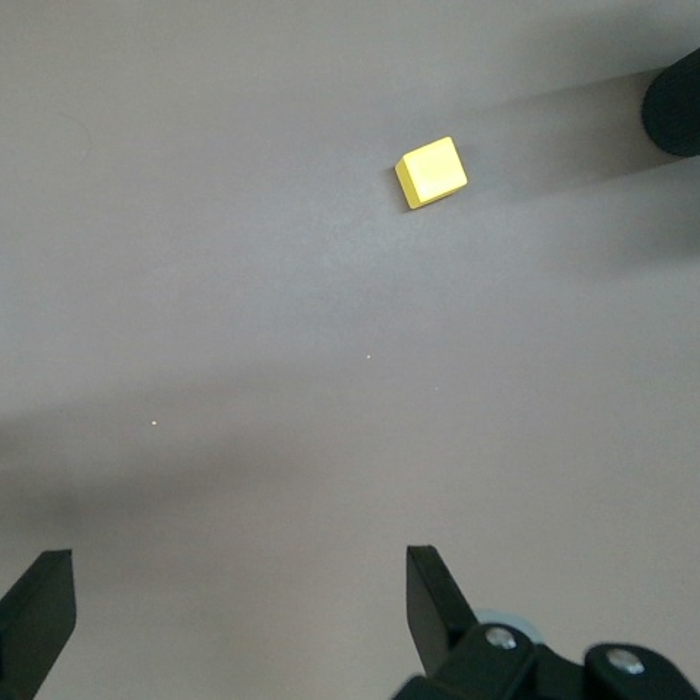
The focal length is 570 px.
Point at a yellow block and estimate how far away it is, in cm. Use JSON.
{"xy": [432, 171], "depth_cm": 54.7}
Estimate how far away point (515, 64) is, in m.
0.577
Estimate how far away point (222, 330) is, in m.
0.613
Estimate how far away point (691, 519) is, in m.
0.622
